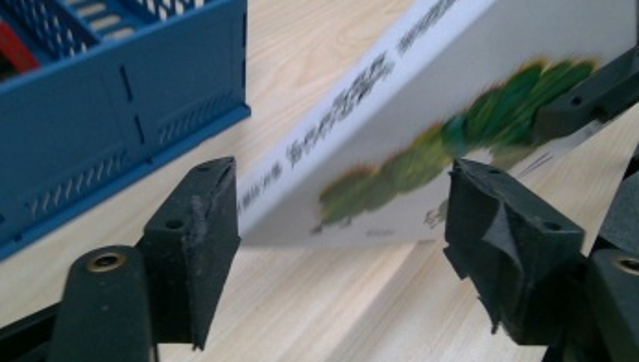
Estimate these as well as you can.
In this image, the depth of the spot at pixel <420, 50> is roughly 11 centimeters.
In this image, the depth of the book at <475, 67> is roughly 12 centimeters.
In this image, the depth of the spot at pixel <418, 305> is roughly 24 centimeters.
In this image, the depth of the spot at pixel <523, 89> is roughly 14 centimeters.
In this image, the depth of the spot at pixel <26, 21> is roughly 29 centimeters.
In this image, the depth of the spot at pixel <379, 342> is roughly 22 centimeters.
